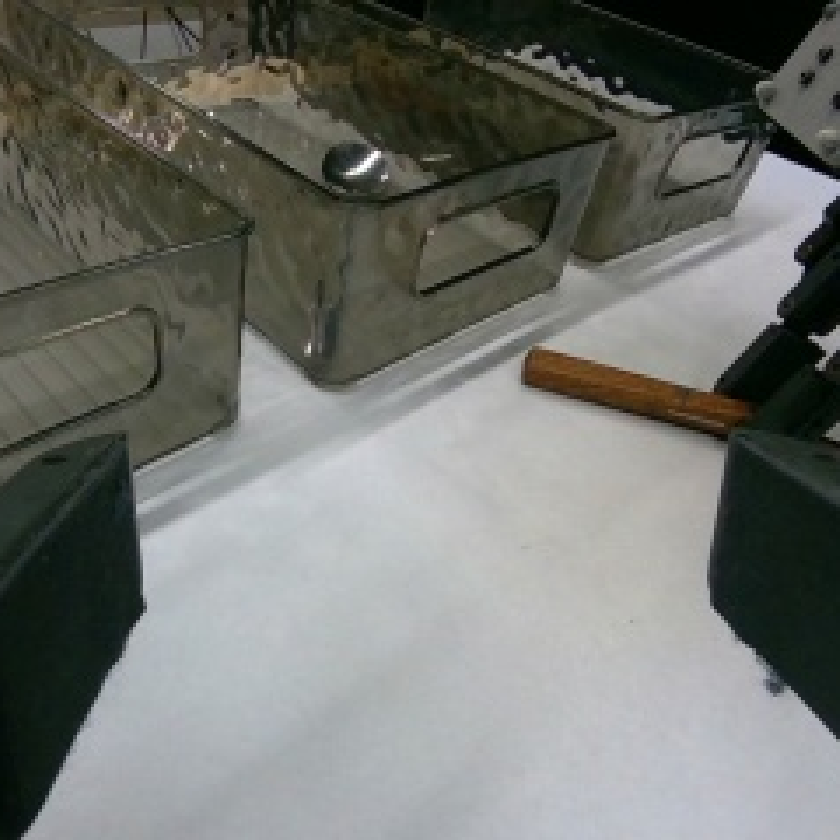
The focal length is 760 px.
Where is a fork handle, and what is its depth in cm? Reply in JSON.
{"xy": [596, 383], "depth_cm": 29.7}
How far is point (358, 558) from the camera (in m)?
0.230
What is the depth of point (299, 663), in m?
0.201
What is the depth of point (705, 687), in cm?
21.2
